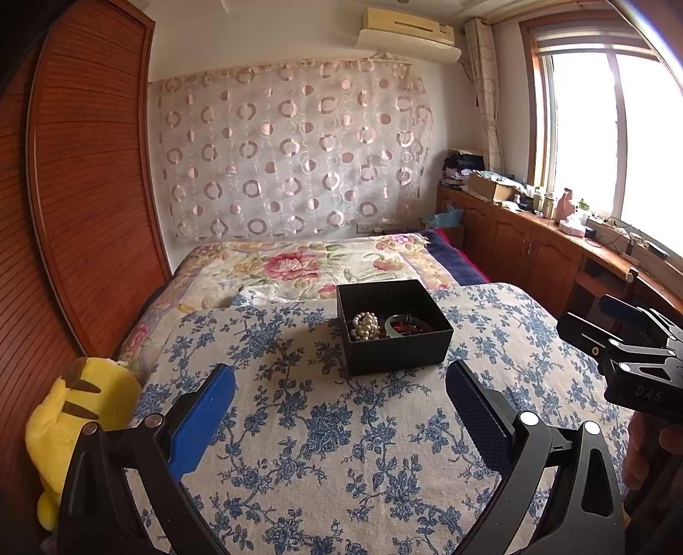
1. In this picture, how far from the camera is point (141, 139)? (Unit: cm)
78.9 cm
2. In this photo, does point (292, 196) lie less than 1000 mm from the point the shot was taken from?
No
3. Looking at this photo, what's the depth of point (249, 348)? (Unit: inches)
13.8 in
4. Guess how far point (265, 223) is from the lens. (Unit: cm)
206.8 cm
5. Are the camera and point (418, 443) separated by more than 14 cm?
Yes
